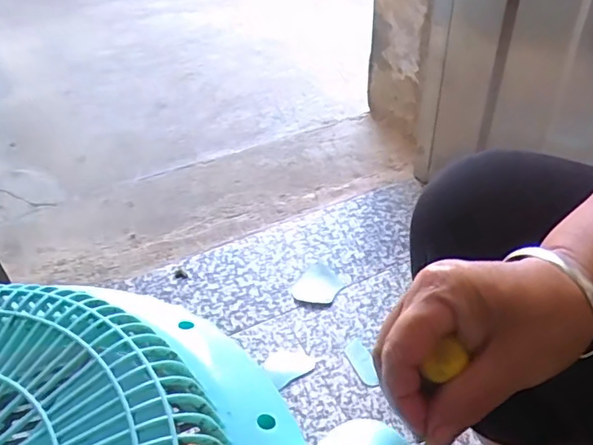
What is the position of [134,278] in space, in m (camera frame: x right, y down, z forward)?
(-0.265, 0.091, 0.859)

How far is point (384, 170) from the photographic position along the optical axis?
1.111 m

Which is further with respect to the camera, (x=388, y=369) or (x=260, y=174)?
(x=260, y=174)

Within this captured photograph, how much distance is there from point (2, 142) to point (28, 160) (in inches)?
4.85

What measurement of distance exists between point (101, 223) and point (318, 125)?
0.578 m

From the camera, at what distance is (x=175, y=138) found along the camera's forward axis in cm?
123.2

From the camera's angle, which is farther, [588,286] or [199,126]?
[199,126]

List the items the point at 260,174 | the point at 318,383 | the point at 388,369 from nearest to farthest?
the point at 388,369 < the point at 318,383 < the point at 260,174

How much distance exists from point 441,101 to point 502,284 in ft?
2.523

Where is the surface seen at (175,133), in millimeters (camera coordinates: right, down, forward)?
(-289, -213, 1252)

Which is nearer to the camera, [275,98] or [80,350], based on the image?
[80,350]

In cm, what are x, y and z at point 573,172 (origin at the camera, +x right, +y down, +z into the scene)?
(20.6, -3.7, 39.0)

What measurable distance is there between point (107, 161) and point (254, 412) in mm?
966

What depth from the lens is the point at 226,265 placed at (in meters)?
0.886

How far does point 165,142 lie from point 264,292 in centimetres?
55.6

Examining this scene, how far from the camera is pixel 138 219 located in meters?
0.990

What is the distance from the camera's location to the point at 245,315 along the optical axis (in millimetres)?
798

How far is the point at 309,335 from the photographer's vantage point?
0.765 meters

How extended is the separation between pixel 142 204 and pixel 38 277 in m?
0.236

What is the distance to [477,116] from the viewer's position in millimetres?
939

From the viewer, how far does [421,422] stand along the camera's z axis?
0.238 meters

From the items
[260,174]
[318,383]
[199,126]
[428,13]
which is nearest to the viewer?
[318,383]

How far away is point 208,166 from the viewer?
113.6cm
